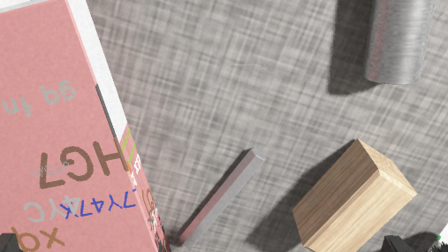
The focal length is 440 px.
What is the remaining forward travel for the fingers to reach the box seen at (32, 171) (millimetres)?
56 millimetres
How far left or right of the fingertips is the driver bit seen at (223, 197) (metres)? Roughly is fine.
Right by 0.01 metres
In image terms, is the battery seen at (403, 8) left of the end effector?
No
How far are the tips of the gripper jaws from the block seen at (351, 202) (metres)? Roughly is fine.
0.08 metres
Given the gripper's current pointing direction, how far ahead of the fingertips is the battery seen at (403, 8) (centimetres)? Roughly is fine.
6 centimetres
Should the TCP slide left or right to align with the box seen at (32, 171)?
Left
